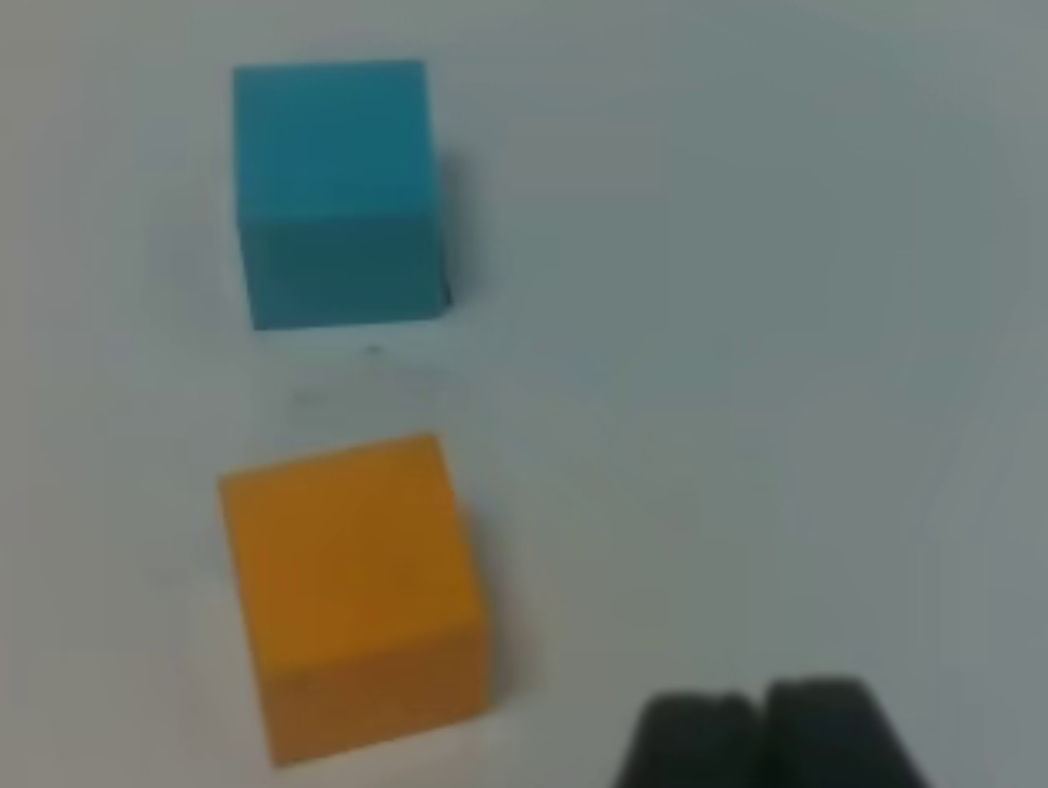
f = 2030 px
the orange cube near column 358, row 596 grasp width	4.1 centimeters
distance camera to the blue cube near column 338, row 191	41.2 centimeters
